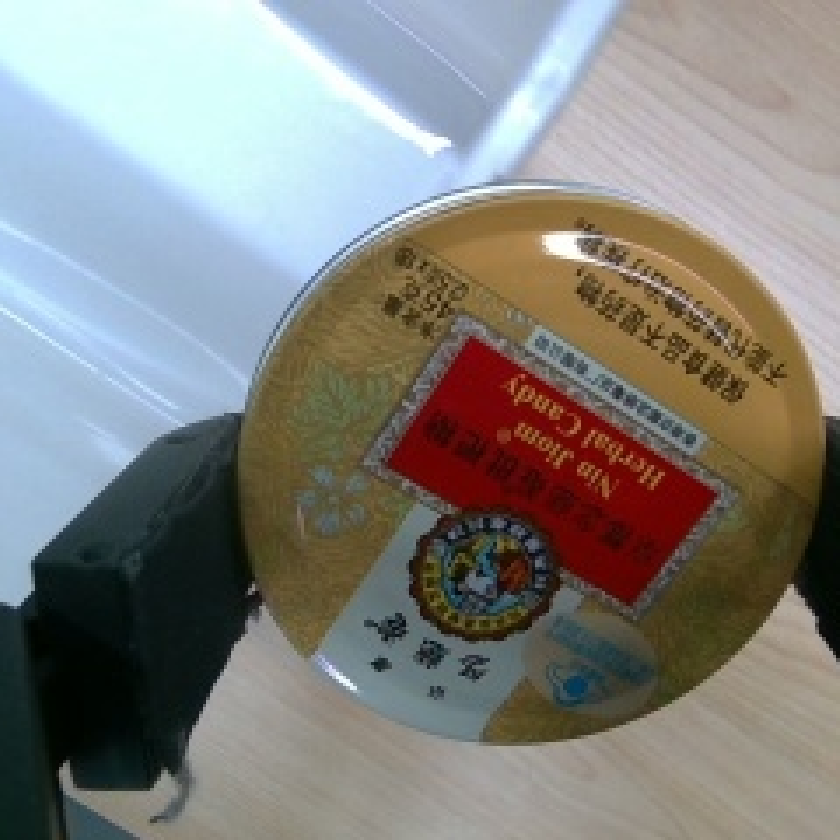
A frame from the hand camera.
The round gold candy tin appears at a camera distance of 0.076 metres.
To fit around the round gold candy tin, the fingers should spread 0.061 metres.
